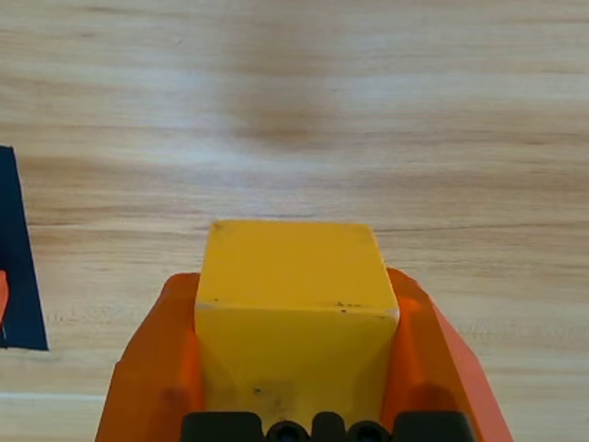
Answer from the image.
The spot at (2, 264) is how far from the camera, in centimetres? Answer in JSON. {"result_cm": 24.4}
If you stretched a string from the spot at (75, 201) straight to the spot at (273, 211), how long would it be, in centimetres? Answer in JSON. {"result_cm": 8.4}
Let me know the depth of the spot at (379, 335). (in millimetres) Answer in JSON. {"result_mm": 115}
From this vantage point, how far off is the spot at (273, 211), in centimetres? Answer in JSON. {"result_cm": 24.1}
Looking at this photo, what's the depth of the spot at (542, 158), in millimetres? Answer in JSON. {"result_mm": 237}
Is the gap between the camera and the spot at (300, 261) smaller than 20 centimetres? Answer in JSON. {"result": true}
